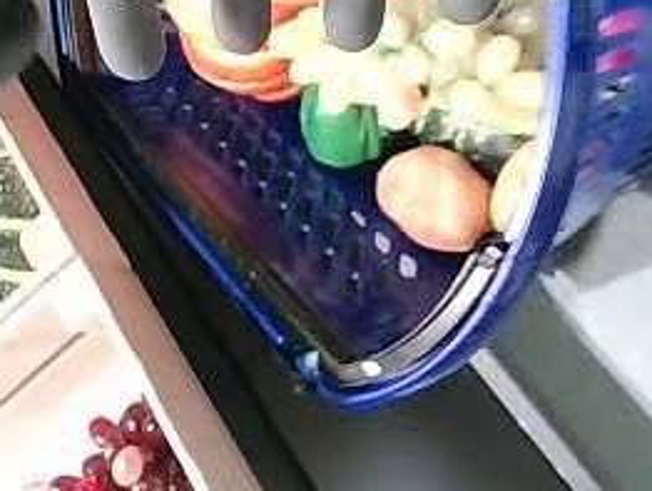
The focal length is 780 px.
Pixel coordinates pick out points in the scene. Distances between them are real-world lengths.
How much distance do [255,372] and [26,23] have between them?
456 mm

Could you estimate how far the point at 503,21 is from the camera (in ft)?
1.53

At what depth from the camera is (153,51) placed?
0.598 ft

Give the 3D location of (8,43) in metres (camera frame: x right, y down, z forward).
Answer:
(-0.026, -0.016, 0.063)

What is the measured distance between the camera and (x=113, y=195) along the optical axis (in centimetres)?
54.6

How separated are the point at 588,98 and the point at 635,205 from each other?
388 millimetres

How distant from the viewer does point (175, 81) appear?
660 mm

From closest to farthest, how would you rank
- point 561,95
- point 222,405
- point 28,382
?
point 561,95 < point 222,405 < point 28,382

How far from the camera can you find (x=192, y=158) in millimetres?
589

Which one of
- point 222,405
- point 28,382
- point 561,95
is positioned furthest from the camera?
point 28,382

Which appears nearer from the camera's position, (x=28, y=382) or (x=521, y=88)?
(x=521, y=88)

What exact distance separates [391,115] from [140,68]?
308mm

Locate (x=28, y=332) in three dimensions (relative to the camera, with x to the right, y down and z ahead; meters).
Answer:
(-0.212, 0.063, 0.559)

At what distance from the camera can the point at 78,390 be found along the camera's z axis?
64.5 cm

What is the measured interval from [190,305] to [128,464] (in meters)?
0.12

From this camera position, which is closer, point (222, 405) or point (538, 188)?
point (538, 188)

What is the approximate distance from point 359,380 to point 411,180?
16.7cm

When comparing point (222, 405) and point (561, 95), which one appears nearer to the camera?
point (561, 95)

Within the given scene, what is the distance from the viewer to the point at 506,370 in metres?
0.82

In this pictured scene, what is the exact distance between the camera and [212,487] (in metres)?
0.41

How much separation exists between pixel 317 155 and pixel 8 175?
0.23 meters

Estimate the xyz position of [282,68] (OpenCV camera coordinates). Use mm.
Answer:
(-32, -131, 586)

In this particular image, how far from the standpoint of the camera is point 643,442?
74.7cm
